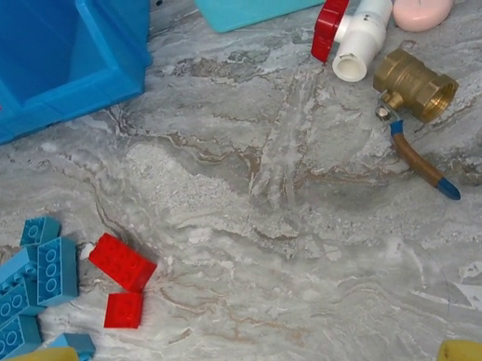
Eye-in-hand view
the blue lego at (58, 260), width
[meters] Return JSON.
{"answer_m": 0.040}
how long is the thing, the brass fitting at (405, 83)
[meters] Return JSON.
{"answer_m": 0.064}
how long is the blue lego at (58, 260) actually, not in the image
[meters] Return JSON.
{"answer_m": 0.070}
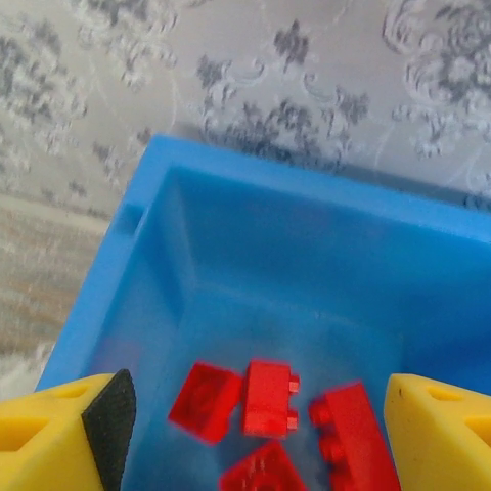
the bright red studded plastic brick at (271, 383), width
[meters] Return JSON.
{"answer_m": 0.021}
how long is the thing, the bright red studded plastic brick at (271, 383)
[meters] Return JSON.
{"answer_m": 0.033}
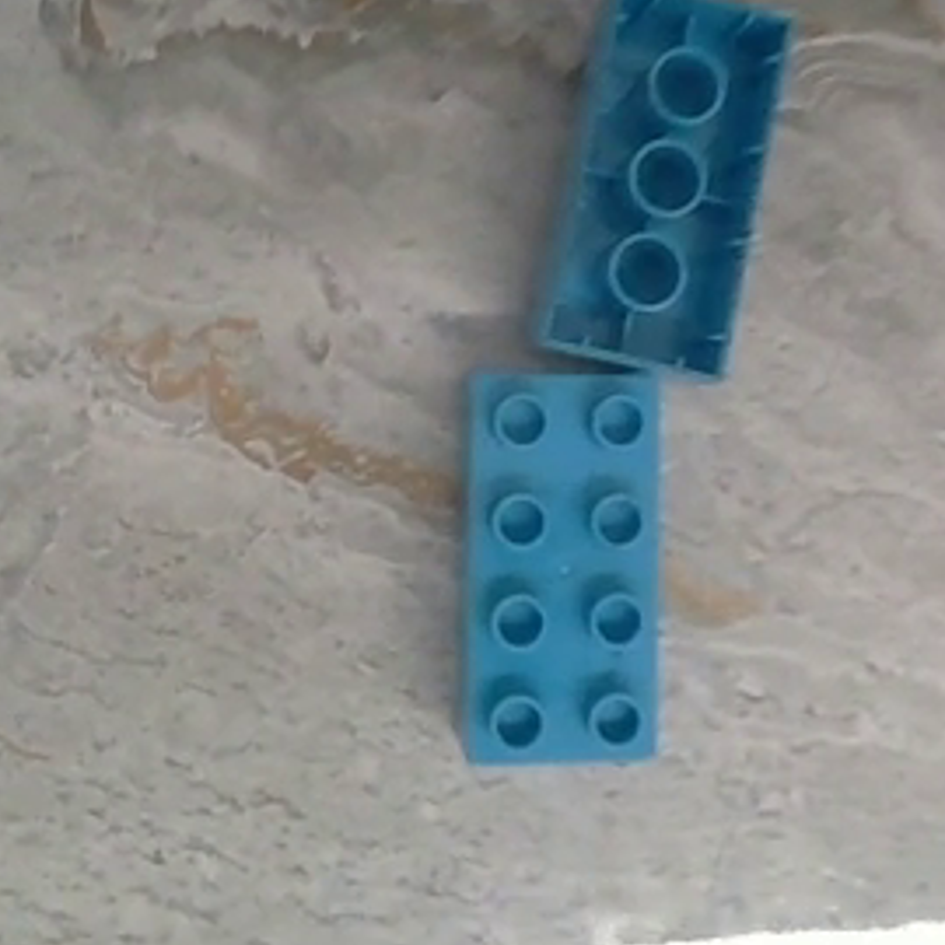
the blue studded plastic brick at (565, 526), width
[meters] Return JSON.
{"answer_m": 0.032}
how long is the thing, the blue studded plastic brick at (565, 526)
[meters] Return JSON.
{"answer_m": 0.063}
